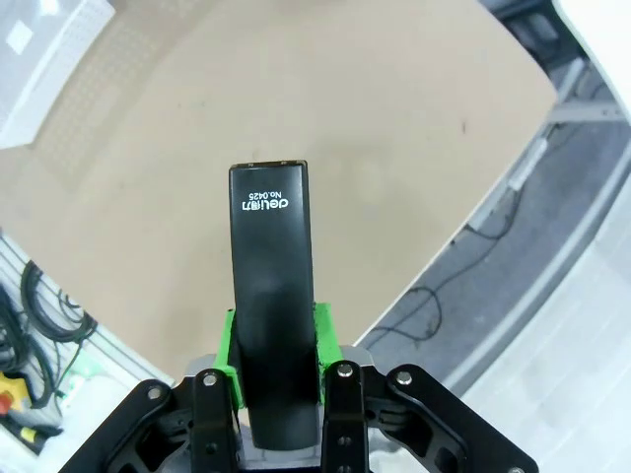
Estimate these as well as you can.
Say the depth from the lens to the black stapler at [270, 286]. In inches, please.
It's about 5.0 inches away.
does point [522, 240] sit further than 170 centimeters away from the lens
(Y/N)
N
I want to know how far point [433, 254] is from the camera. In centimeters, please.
Maybe 38.9 centimeters.
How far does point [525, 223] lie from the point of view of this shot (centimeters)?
It's roughly 133.5 centimeters from the lens.
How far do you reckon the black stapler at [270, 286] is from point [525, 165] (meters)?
Close to 1.441 meters.
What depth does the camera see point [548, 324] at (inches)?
That's 50.2 inches.
